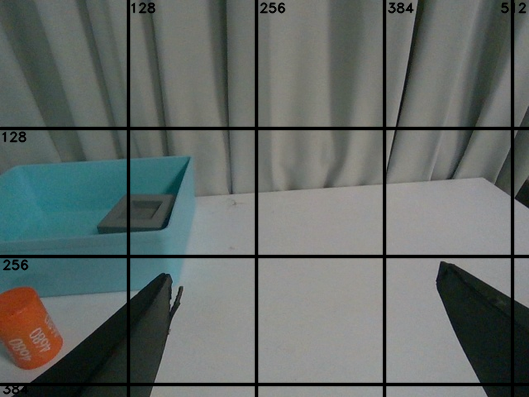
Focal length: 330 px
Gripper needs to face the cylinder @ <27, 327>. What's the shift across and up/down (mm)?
left: 256 mm, down: 213 mm
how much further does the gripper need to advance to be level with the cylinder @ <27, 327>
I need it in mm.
152 mm
